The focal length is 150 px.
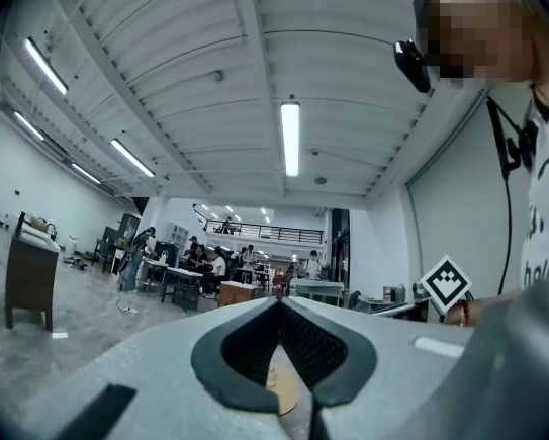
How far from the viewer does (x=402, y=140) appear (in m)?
1.589

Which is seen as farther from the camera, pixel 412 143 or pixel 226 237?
pixel 226 237

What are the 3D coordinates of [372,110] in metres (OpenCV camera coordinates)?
(1.145, -1.295, 1.368)

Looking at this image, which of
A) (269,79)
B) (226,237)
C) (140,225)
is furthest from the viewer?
(226,237)

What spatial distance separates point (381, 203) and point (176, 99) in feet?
12.128

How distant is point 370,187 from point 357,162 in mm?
857

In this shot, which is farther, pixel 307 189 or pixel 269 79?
pixel 307 189

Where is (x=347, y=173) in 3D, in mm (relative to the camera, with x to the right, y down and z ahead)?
(1314, -848, 2528)

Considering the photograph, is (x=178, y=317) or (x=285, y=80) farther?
(x=178, y=317)

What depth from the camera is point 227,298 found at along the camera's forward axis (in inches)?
98.22

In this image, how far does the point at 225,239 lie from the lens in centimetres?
523.9

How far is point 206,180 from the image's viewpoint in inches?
135.05

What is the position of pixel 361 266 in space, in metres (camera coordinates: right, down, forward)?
(2.016, 1.086, 3.151)

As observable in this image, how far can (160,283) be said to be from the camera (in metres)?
3.266

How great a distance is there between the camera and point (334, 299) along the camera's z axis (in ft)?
11.731

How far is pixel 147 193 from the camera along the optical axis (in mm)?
3967

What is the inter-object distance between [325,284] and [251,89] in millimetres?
3723

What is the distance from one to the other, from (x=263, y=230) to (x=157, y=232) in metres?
3.452

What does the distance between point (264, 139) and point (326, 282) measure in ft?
10.307

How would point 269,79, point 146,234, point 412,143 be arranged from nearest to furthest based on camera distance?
point 269,79
point 412,143
point 146,234

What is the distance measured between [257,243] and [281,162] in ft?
11.405

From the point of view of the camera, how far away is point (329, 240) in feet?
16.138

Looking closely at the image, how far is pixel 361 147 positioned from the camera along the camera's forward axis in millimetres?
1925
